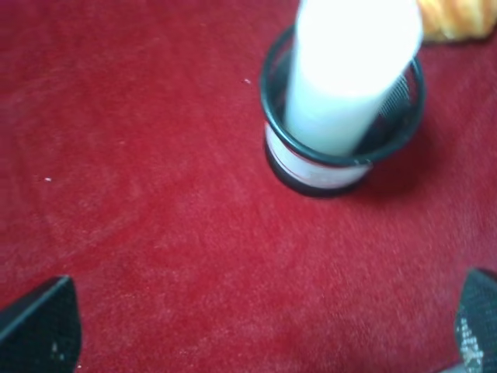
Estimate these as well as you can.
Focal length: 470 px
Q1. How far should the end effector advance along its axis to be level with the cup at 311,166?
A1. 14.8 centimeters.

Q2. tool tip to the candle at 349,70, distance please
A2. 11.5 centimeters.

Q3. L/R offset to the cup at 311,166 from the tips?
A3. Right: 3.1 centimeters.

